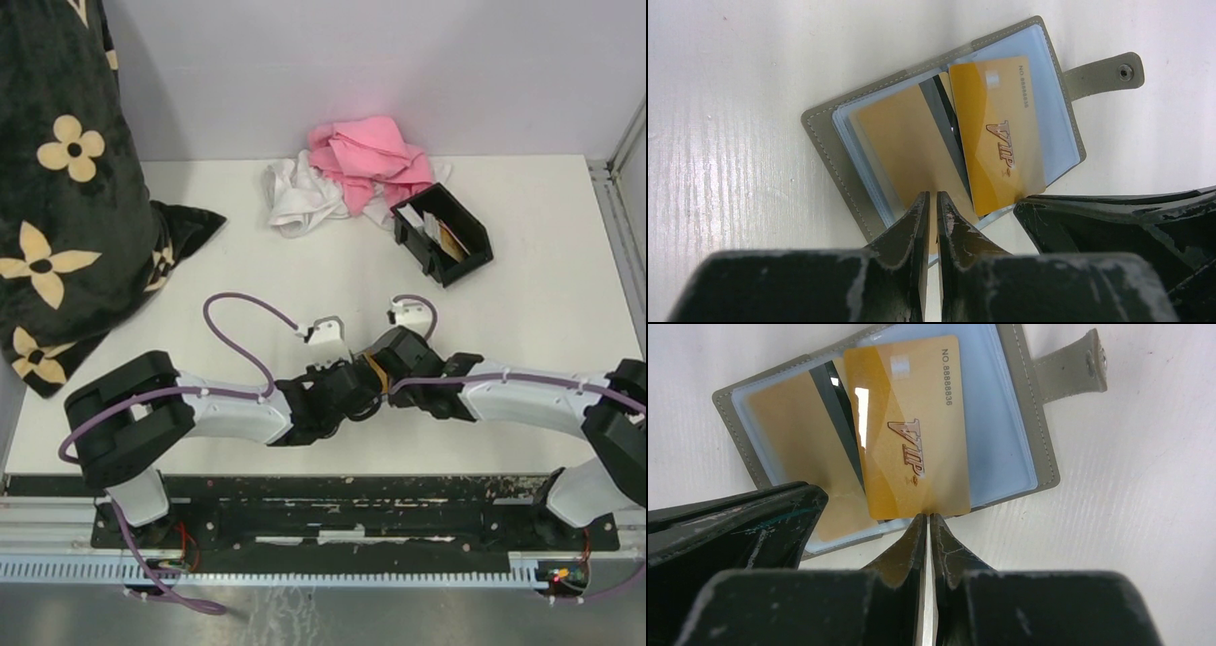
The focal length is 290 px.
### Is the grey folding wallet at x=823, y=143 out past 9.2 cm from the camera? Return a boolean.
true

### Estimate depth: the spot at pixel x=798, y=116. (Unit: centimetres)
around 13 cm

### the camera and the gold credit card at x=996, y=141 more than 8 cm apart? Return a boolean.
true

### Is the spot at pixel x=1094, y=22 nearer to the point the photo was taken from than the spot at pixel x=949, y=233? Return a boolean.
false

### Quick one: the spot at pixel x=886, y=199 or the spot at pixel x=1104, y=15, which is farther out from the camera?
the spot at pixel x=1104, y=15

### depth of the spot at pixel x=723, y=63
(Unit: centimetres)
around 12 cm

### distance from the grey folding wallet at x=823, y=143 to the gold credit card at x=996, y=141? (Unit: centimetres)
around 9 cm

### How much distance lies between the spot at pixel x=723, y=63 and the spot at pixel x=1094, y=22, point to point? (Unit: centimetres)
around 23 cm

